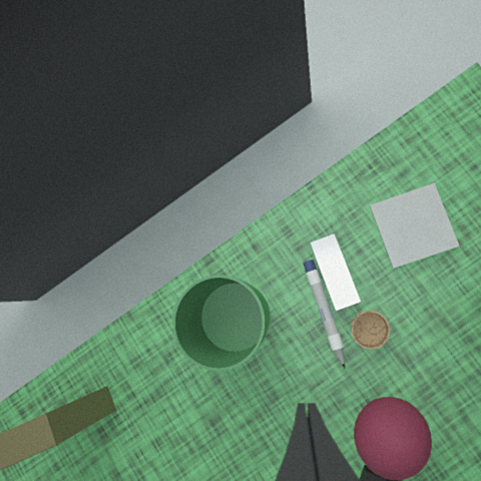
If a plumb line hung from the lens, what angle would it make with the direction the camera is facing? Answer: 14 degrees
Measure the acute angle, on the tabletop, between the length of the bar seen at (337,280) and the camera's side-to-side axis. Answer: 71 degrees
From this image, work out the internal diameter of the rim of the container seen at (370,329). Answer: 33 millimetres
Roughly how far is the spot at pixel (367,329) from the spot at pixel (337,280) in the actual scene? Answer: 58 millimetres
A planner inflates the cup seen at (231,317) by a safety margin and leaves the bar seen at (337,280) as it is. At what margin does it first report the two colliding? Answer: 61 millimetres
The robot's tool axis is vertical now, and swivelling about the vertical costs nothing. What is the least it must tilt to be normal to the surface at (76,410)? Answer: 90 degrees
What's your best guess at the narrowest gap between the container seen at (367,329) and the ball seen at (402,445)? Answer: 43 millimetres
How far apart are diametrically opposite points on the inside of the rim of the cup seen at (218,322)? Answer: 77 millimetres
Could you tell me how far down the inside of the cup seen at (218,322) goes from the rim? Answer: 63 millimetres
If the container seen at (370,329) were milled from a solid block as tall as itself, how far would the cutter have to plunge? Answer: 12 millimetres
